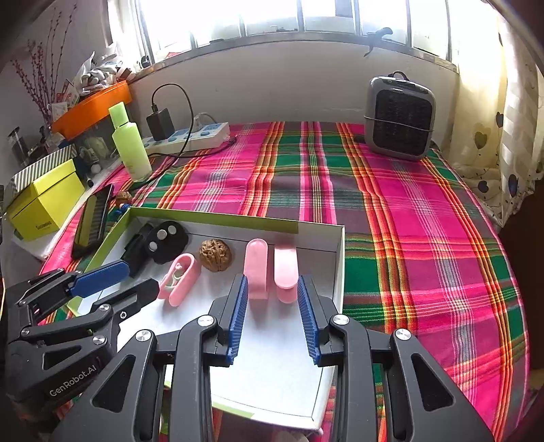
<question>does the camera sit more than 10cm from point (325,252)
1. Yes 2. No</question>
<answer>1. Yes</answer>
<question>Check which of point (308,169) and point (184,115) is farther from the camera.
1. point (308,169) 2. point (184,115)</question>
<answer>2. point (184,115)</answer>
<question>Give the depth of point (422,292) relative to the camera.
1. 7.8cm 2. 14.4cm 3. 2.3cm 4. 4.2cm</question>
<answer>2. 14.4cm</answer>
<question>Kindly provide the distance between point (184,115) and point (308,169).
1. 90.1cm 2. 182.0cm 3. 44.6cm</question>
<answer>3. 44.6cm</answer>
